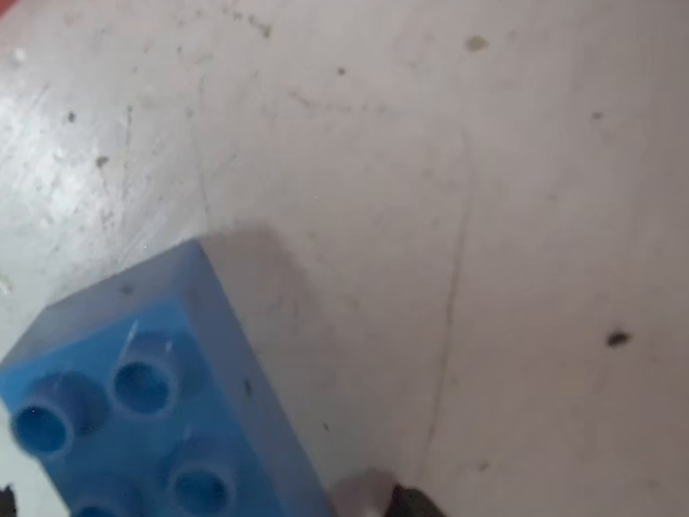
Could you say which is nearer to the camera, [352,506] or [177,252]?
[177,252]

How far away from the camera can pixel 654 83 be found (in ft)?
0.281

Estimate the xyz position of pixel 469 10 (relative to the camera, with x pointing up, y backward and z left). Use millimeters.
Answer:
(31, -80, -16)

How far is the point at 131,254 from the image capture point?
0.293 feet

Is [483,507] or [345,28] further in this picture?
[483,507]

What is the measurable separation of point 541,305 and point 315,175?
0.038 m

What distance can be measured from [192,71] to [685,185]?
0.069 m

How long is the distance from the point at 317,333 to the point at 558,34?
53 mm

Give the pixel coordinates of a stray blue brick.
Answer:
[186, 484]

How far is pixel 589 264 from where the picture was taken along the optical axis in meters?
0.095

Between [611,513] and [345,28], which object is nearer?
[345,28]

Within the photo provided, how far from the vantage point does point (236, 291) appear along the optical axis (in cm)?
9.3

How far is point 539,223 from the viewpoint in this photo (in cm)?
9.2

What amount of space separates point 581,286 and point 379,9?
0.158ft

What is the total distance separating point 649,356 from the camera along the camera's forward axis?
0.330 feet

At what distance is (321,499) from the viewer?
0.102m

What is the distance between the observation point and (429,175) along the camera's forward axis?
0.289 ft

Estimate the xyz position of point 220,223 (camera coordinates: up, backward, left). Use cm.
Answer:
(0.5, -8.9, 2.0)
